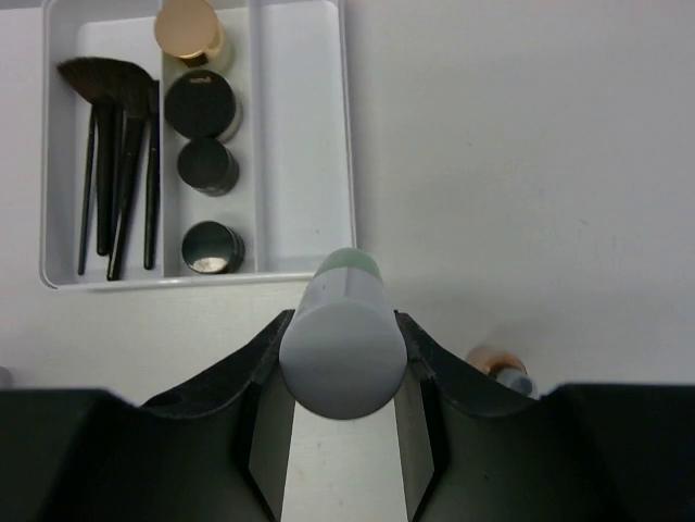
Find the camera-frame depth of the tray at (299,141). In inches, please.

The depth is 15.4 inches.

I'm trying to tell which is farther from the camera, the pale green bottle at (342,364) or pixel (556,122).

Pixel (556,122), I'd say.

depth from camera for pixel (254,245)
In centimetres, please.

Maybe 38.6 centimetres.

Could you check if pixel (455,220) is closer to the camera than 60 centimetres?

Yes

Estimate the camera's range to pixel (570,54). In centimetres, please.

Maybe 38.7 centimetres.

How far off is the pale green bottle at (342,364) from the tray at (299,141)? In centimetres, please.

Looks like 32.3 centimetres.

